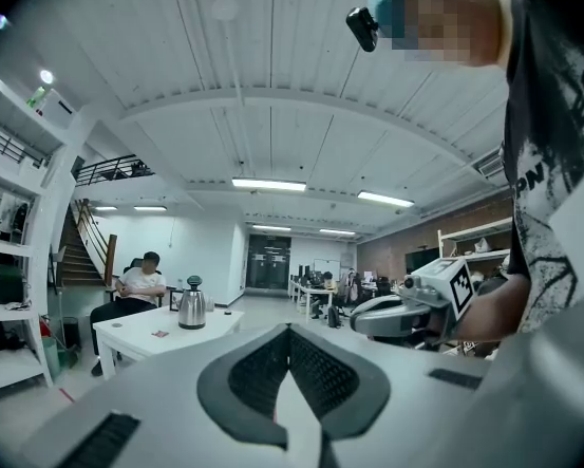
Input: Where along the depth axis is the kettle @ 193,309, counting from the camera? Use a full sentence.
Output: Measured from the camera, the kettle @ 193,309 is 72.1 cm away.
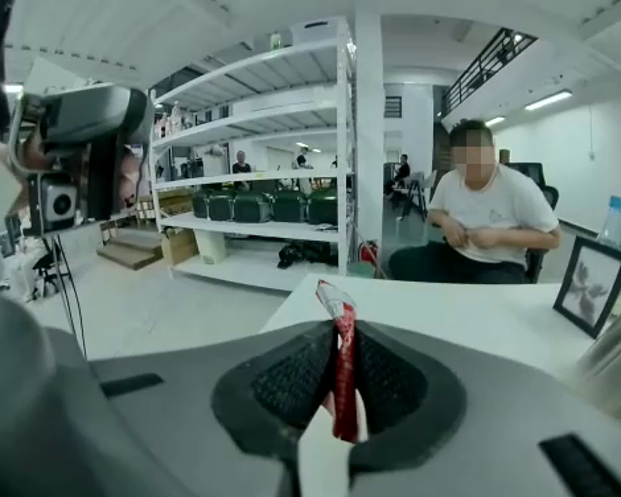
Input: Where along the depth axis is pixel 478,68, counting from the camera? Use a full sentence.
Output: Measured from the camera, pixel 478,68 is 241.8 cm away.
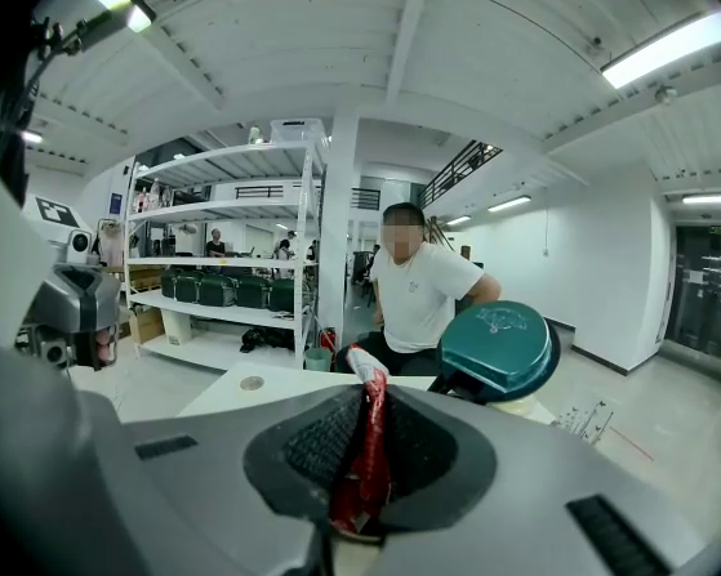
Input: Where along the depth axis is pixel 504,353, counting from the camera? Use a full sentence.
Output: Measured from the camera, pixel 504,353 is 9.8 cm away.
